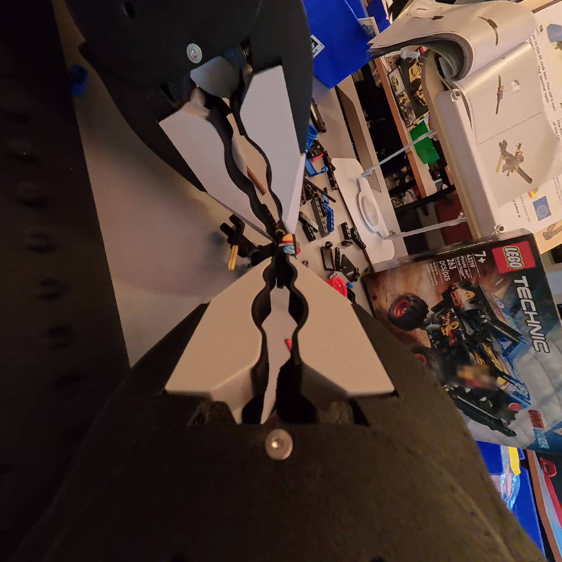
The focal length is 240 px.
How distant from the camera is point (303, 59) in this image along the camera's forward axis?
0.101m

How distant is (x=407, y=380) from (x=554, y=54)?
55.7 cm

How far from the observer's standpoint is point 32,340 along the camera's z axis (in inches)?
3.76

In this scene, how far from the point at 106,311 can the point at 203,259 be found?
3.06 inches

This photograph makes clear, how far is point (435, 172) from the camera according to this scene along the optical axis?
6.629ft

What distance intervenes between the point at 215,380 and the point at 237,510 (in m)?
0.030

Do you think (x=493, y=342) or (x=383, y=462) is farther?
(x=493, y=342)

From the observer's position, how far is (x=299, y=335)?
0.080 m

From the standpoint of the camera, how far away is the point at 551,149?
1.115 ft

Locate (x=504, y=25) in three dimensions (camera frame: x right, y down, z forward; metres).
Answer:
(0.272, -0.311, 0.287)

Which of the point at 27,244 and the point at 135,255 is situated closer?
the point at 27,244

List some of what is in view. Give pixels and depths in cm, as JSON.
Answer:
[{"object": "open instruction booklet", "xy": [501, 106], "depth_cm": 31.9}, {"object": "assembly", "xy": [286, 243], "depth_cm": 16.2}]

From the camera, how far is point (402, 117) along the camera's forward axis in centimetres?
165.7

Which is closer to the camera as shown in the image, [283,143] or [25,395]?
[25,395]

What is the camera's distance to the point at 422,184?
1.504 metres

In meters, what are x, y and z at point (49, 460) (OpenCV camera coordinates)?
(-0.089, 0.069, 0.091)

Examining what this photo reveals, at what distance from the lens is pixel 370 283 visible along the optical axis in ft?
1.205

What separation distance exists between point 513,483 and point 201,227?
1.924 feet
